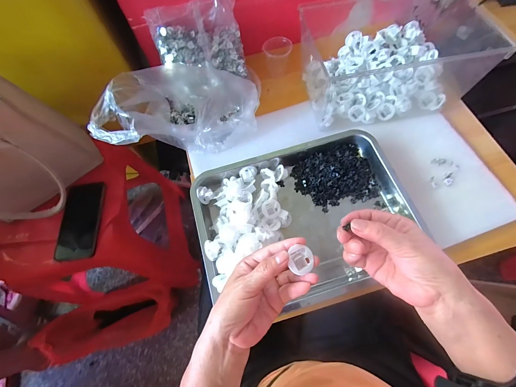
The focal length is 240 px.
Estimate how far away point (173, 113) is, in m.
0.408
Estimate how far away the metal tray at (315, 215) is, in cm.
45.2
